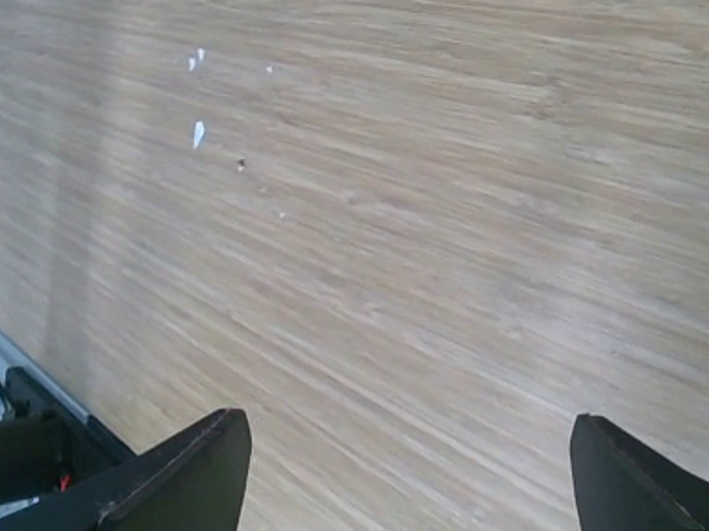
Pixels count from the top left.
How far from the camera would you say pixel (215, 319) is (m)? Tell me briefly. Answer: Pixel (215, 319) sits 0.433 meters from the camera.
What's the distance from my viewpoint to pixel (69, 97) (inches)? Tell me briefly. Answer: Pixel (69, 97) has a depth from the camera of 22.2 inches.
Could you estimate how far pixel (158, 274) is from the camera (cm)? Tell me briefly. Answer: Measured from the camera, pixel (158, 274) is 47.8 centimeters away.
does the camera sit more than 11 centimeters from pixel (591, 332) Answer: yes
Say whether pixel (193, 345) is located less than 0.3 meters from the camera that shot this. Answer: no
